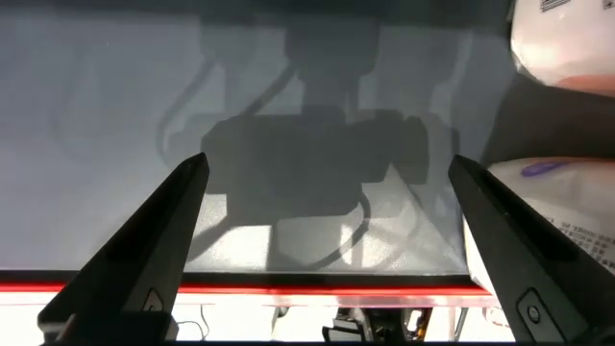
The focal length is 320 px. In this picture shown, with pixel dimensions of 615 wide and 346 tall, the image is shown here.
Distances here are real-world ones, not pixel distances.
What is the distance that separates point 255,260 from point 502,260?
11.5 centimetres

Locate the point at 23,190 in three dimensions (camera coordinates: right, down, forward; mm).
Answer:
(-138, 7, 153)

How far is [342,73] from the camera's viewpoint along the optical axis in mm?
161

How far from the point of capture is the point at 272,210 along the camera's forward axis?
16.6 centimetres

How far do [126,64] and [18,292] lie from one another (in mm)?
125

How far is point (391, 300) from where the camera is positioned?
180 millimetres

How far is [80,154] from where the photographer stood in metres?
0.154

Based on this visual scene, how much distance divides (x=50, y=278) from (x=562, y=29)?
0.860 ft

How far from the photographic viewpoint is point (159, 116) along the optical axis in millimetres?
156

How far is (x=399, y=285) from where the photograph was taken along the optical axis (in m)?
0.178

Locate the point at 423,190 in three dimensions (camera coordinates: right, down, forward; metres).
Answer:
(0.063, 0.008, 0.171)

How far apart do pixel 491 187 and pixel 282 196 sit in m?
0.096

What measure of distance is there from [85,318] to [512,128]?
0.636ft

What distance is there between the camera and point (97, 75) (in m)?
0.151

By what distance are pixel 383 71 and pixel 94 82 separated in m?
0.142

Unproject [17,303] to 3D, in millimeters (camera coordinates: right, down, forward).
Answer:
(-146, 64, 159)

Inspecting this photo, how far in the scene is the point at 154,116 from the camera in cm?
15.5

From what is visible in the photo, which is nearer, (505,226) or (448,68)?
(505,226)

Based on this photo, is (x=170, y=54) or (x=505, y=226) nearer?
(x=505, y=226)

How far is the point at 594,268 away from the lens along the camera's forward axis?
0.246ft

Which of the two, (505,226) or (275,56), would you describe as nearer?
(505,226)
